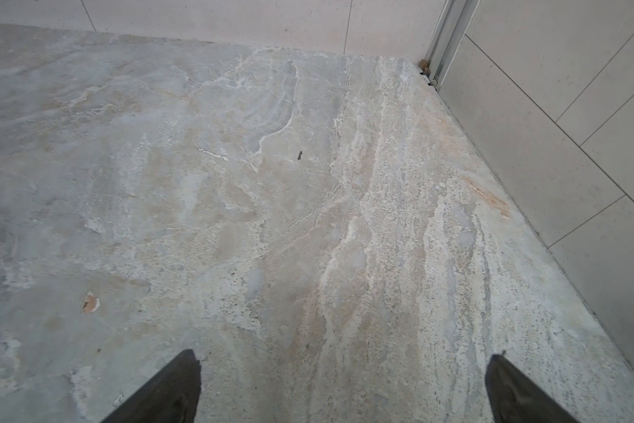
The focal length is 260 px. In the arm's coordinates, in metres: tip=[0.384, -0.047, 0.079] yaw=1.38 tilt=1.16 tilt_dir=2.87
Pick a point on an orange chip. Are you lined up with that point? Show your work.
Orange chip: at (90, 303)
Where the gripper would land if it went straight down: (329, 391)
Offset right in the picture ≈ -0.135 m
Offset up in the picture ≈ 0.037 m
Picture right, in the arm's axes = (cos(yaw), sin(yaw)) = (cos(1.38), sin(1.38)) = (0.190, 0.982)
Picture up, in the arm's axes = (-sin(yaw), cos(yaw)) = (-0.982, 0.190)
Move = offset right × picture right + offset up × picture up = -0.135 × (0.190, 0.982) + 0.037 × (-0.982, 0.190) = (-0.062, -0.126) m
New position = tip + move = (0.384, -0.047) + (-0.062, -0.126) = (0.322, -0.173) m
Length of the move = √((-0.062)² + (-0.126)²) = 0.140 m
Lined up (within 0.02 m)? 0.140 ≥ 0.02, so no
